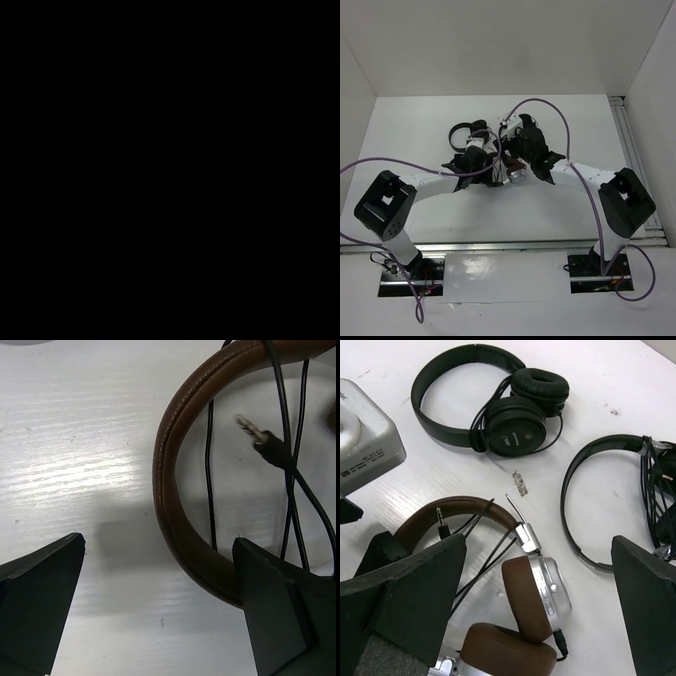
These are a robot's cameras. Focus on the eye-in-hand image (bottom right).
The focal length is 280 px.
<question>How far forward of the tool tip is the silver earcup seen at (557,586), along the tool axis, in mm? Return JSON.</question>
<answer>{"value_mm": 12}</answer>
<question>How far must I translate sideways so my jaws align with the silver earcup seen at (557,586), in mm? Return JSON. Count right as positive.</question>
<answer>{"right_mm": 14}</answer>
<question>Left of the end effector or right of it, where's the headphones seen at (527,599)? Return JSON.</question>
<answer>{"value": "left"}</answer>
